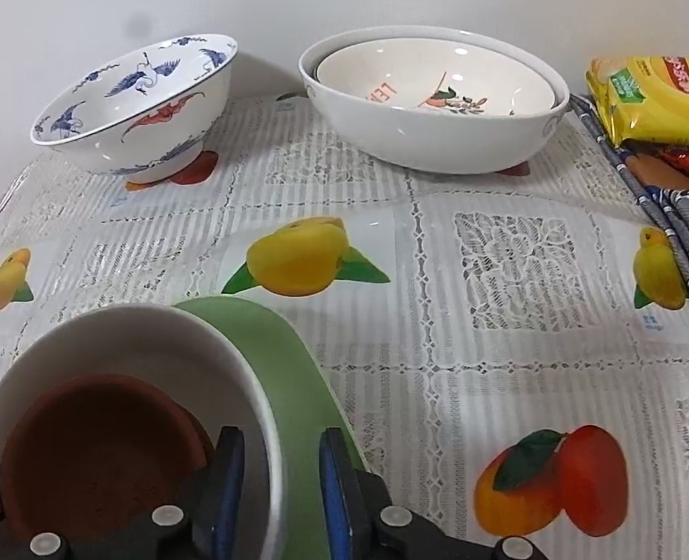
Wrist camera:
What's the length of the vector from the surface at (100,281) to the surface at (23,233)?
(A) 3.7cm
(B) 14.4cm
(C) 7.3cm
B

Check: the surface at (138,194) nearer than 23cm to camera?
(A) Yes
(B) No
B

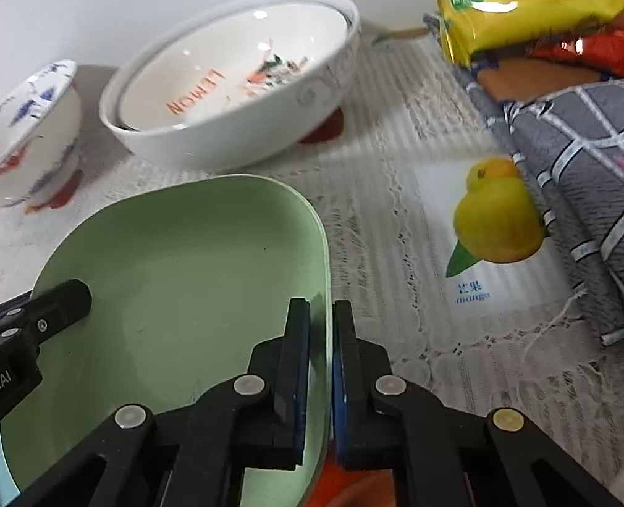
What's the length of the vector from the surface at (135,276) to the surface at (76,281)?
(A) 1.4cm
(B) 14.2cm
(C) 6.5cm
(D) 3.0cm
D

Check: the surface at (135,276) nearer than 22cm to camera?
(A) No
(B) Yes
B

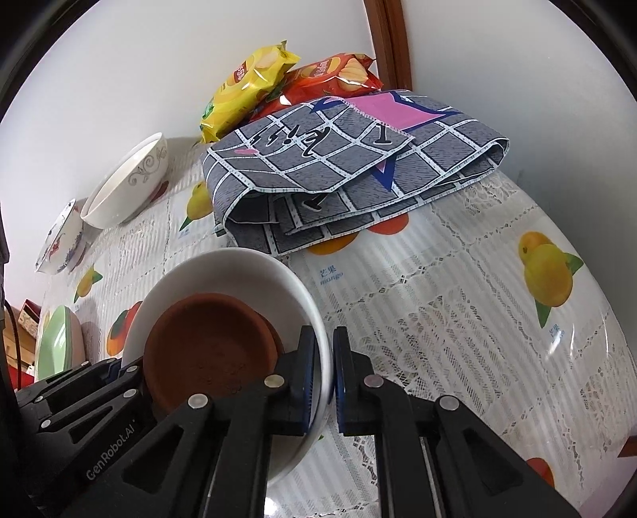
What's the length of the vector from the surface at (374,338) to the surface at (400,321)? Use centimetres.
1.9cm

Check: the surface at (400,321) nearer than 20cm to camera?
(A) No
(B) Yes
B

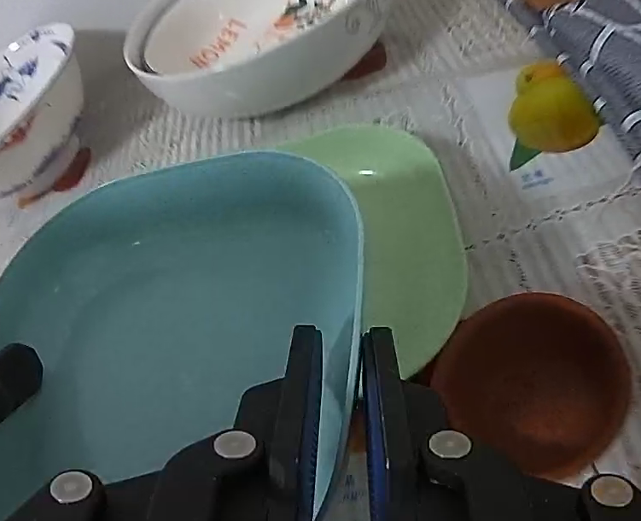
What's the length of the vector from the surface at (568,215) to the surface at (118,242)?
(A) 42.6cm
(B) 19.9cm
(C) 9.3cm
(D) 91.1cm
B

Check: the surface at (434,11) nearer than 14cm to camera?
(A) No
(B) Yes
A

